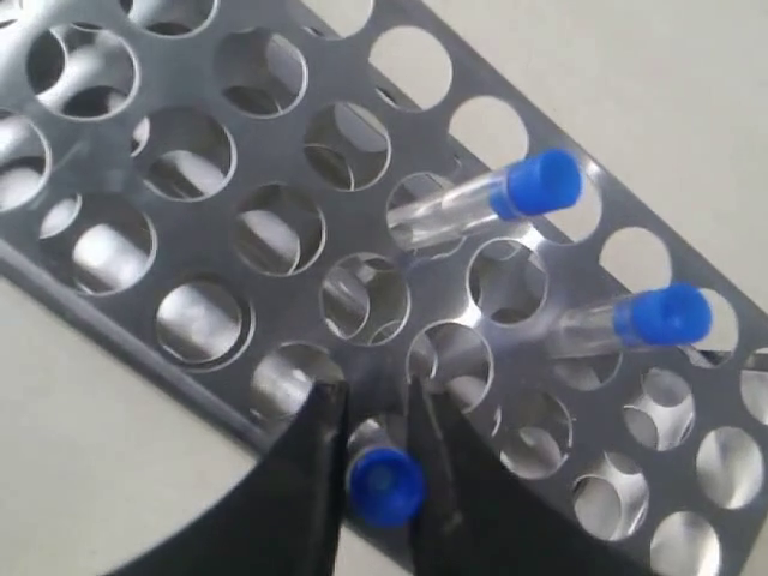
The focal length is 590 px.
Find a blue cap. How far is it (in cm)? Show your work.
Position in the image: (388, 489)
Edge pixels: (387, 448), (387, 527)
Span in pixels = 527 - 448 = 79 px
True span ≈ 1.2 cm
Depth = focal length × true span / span in pixels = 590 × 1.2 / 79 = 9.0 cm
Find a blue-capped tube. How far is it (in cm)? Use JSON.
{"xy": [543, 185], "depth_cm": 11.5}
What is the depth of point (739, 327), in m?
0.163
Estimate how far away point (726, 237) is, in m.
0.274
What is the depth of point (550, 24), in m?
0.259
